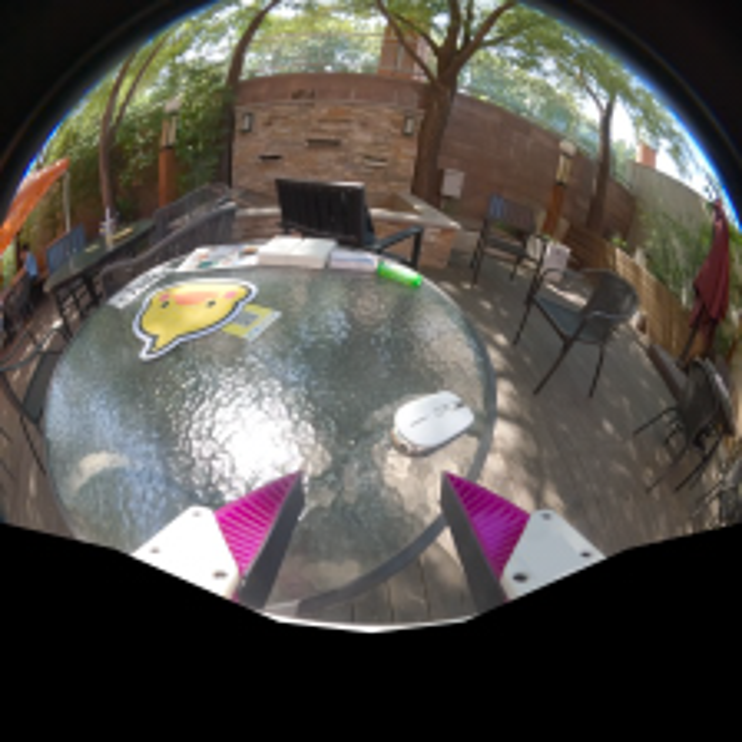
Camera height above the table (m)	0.240
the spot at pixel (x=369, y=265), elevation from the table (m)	0.019
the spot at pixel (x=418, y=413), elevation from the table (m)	0.018
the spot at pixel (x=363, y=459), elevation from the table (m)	0.000
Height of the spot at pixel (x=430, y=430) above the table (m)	0.016
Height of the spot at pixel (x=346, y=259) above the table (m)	0.023
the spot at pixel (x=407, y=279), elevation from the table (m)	0.015
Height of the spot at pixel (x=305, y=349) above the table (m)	0.000
